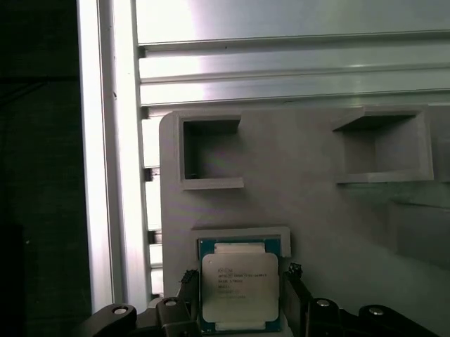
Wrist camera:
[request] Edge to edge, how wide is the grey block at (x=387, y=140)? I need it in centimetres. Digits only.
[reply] 5
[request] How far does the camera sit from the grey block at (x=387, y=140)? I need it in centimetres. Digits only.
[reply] 16
